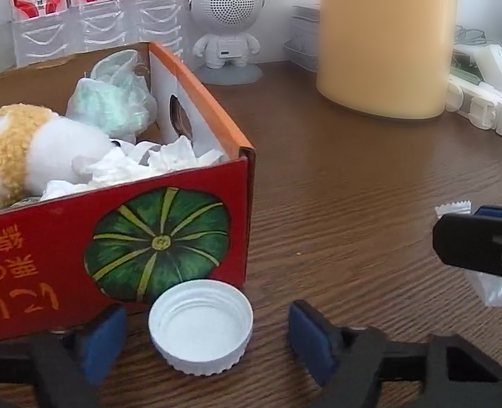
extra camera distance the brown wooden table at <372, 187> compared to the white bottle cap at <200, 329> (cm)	11.2
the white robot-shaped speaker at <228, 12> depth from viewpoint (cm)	38.7
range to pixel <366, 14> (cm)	31.5
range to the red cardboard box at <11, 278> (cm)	13.0
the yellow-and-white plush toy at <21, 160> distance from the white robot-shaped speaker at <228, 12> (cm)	28.0
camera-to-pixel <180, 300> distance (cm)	15.8
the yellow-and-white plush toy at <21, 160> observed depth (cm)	20.2
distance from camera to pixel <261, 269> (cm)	19.7
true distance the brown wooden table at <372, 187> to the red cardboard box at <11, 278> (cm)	21.9
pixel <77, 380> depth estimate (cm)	6.9
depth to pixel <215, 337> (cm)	14.4
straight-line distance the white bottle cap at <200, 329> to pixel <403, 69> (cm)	29.4
